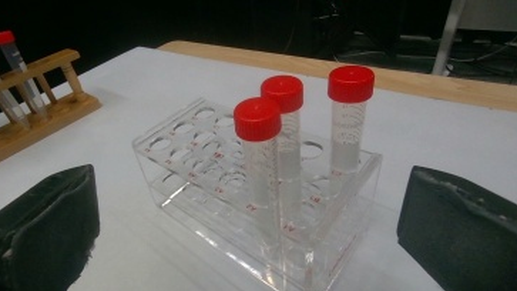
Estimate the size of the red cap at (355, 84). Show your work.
Physical size ~ 1.9 cm
Edges: (329, 84), (373, 84)
Size in pixels = 373 - 329 = 44 px
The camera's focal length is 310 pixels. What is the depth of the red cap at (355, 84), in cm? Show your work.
Depth = focal length * physical size / size in pixels = 310 * 1.9 / 44 = 13.4 cm
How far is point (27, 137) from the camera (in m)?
0.406
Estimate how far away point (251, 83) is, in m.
0.438
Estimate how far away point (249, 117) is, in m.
0.131
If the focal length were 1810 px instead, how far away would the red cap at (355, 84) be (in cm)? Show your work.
Depth = focal length * physical size / size in pixels = 1810 * 1.9 / 44 = 78.2 cm
